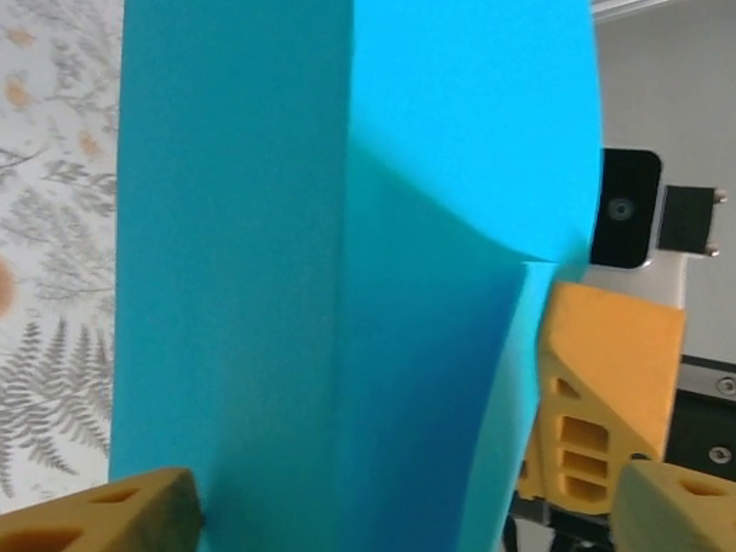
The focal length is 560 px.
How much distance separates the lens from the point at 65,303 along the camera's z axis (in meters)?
0.377

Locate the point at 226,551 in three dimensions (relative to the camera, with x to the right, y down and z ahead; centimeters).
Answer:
(-2.4, 4.6, 9.4)

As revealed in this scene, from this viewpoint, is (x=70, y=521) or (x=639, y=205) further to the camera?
(x=639, y=205)

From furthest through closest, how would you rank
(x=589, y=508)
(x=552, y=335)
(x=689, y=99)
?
(x=689, y=99)
(x=589, y=508)
(x=552, y=335)

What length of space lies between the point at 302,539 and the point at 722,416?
137 millimetres

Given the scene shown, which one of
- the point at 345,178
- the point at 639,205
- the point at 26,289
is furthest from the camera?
the point at 26,289

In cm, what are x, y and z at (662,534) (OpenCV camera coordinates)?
(4.1, 3.6, 7.5)

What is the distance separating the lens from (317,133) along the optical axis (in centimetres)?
7.4

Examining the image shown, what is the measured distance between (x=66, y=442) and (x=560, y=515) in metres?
0.323

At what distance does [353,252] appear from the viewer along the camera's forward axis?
0.241ft

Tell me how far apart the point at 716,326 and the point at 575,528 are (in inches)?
23.36

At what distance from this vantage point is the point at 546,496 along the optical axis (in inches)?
5.45

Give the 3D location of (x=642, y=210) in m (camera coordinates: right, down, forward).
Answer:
(0.093, -0.022, 0.185)

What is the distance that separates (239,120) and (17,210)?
338 mm

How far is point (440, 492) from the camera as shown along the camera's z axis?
87 millimetres

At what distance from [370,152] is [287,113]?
0.013 m

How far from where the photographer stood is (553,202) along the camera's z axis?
0.332 feet

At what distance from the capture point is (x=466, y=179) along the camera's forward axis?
8.4cm

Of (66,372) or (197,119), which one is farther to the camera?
(66,372)

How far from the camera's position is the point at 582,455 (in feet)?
0.410

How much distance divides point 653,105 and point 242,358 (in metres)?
0.776

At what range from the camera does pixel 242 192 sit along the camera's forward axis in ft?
0.278

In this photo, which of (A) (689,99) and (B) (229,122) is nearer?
(B) (229,122)
